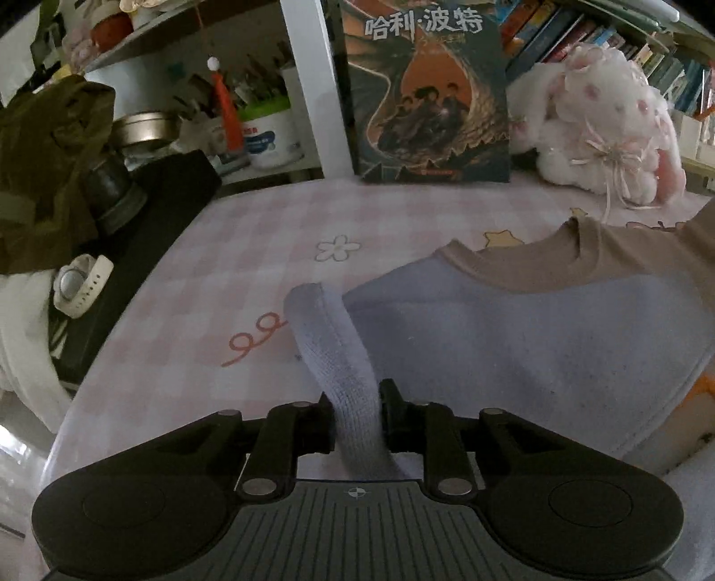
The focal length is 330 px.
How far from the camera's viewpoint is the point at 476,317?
0.589ft

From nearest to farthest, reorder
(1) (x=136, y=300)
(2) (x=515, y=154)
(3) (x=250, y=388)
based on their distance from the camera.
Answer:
1. (3) (x=250, y=388)
2. (1) (x=136, y=300)
3. (2) (x=515, y=154)

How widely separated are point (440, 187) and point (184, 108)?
0.52 meters

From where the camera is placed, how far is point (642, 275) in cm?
18.1

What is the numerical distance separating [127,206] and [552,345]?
42.7 cm

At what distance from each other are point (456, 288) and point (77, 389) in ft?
1.10

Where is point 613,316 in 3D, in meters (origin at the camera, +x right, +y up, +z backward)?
(0.164, -0.005, -0.170)

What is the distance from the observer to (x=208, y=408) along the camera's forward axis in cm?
18.5

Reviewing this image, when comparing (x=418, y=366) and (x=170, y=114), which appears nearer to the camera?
(x=418, y=366)

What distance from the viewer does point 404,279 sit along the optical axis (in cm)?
22.5

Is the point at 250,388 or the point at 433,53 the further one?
the point at 433,53

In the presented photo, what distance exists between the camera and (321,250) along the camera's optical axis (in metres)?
0.28

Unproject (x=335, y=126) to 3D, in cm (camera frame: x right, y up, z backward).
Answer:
(-2.7, 20.8, -34.0)

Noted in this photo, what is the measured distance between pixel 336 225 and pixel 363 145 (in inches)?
4.25

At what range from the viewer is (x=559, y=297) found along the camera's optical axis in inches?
7.28

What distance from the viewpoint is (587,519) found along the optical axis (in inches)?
1.68

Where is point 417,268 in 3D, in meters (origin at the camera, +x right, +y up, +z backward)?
(0.041, 0.028, -0.231)

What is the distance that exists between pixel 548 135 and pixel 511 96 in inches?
2.44

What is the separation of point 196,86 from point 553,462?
2.234ft

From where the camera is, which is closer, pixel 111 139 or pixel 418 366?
pixel 418 366

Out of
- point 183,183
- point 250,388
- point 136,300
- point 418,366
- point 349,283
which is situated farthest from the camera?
point 183,183

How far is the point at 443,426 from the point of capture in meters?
0.09

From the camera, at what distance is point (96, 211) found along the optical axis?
0.28 metres
